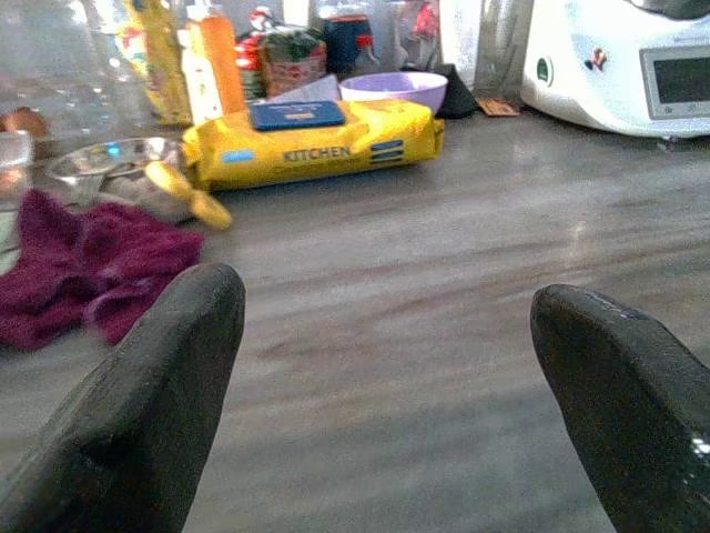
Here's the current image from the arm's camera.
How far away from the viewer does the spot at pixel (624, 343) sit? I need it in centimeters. around 7.0 centimeters
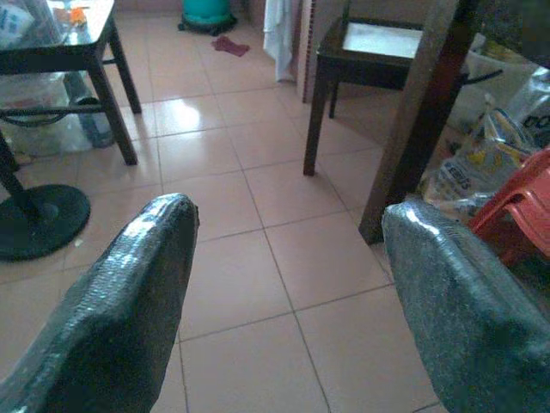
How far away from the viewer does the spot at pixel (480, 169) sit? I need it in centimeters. around 86.9 centimeters
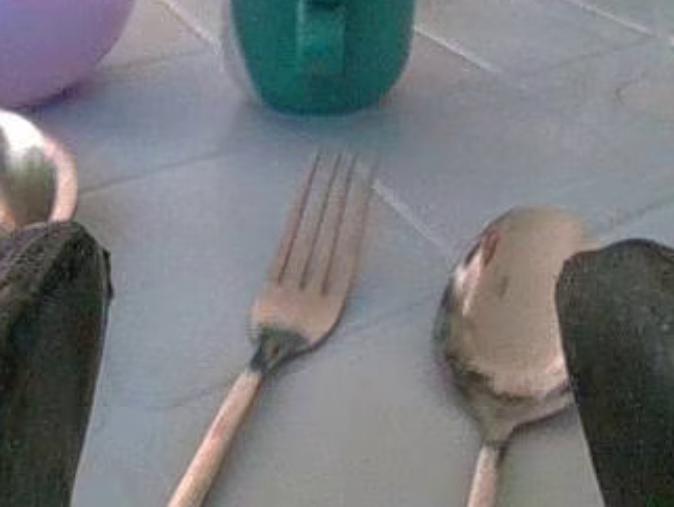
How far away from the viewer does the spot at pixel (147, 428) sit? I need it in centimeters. around 19.1 centimeters
